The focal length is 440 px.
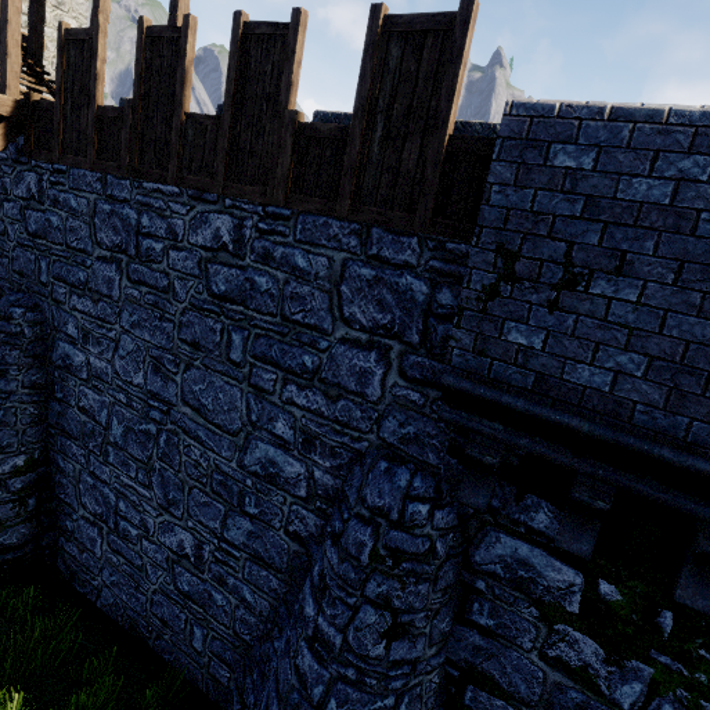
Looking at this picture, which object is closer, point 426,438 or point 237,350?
point 426,438

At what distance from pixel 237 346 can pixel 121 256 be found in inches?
112

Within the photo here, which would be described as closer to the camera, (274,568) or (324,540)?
(324,540)

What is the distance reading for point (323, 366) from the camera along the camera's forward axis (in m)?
5.58

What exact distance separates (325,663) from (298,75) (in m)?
6.57

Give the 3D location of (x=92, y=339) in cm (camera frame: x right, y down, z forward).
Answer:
(-460, -29, 816)

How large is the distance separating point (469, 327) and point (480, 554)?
2.56 metres

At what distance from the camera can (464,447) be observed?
475 cm

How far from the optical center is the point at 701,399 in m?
3.16

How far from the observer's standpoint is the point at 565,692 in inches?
178

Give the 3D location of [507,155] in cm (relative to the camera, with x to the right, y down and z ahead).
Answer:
(131, -172, 365)

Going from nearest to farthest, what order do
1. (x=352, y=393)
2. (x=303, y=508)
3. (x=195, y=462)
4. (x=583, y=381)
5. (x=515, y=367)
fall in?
(x=583, y=381) → (x=515, y=367) → (x=352, y=393) → (x=303, y=508) → (x=195, y=462)

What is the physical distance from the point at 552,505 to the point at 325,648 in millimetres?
2817

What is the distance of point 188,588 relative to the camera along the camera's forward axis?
25.0ft

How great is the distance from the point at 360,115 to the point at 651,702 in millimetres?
6495

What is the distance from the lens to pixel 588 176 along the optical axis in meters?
3.34

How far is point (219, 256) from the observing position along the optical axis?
20.6 feet

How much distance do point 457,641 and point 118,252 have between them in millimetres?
7407

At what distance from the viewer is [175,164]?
6.35 m

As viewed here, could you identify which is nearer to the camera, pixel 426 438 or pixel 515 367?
pixel 515 367

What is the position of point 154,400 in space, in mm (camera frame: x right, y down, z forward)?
(-3214, 717, 7458)

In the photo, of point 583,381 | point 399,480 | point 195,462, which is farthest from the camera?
point 195,462

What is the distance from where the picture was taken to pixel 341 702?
4653 mm
